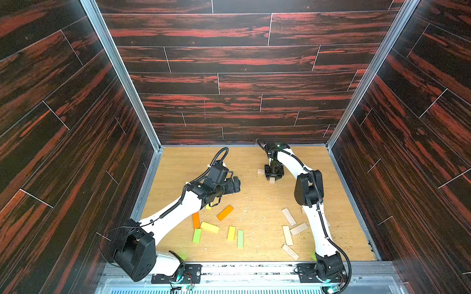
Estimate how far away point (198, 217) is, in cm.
91.7
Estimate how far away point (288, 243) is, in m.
0.818
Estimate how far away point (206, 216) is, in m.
0.912
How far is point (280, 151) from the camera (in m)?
0.788
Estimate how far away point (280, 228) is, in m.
0.871
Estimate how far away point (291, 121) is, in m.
1.094
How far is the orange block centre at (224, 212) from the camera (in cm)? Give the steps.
Physical span ≈ 9.1 cm
Edge pixels: (218, 218), (231, 206)
Span in the image = √((231 - 218)² + (218 - 206)²) = 18 px
Focal length ≈ 180 px
Depth = focal length · physical span / span in the image = 180 · 9.1 / 18 = 91.0 cm
